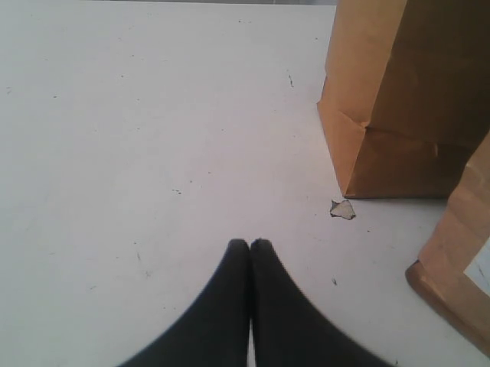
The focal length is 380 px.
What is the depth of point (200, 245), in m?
0.283
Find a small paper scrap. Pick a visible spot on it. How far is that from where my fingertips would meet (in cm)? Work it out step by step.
Where the fingertips would meet: pixel (249, 266), depth: about 12.0 cm
Small paper scrap: pixel (342, 210), depth: about 31.3 cm
Forward = object depth - fingertip depth = 31.3 - 12.0 = 19.3 cm
Right of the fingertips: about 8.0 cm
Down from the fingertips: about 0.5 cm
Straight-line distance = sqrt(forward^2 + right^2 + down^2) = sqrt(19.3^2 + 8.0^2 + 0.5^2) = 20.9 cm
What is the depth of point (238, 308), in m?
0.079
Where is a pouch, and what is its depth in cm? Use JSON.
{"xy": [459, 253], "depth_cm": 21.8}
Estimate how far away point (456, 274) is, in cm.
22.4
